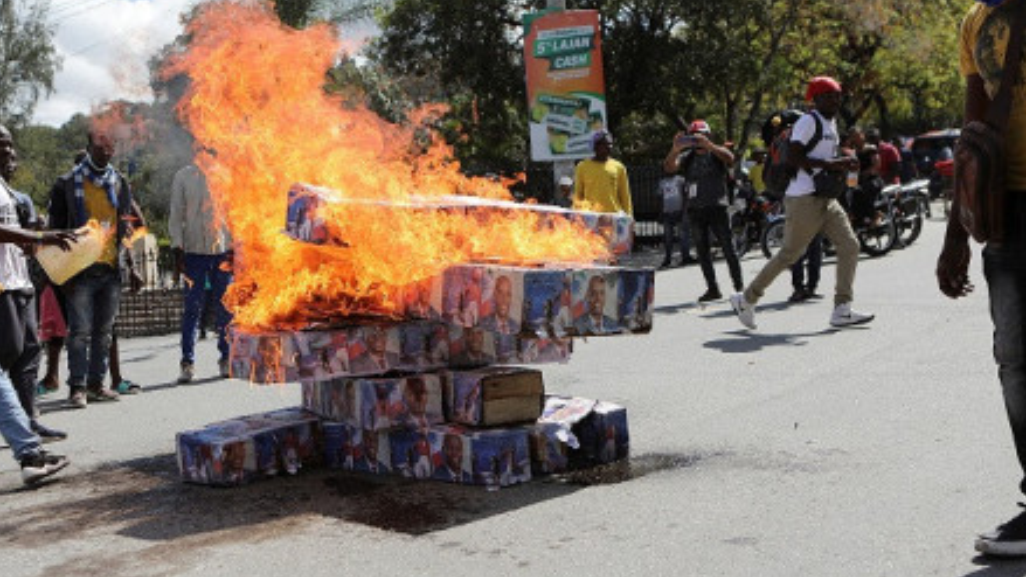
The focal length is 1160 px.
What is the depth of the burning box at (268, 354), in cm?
566.8
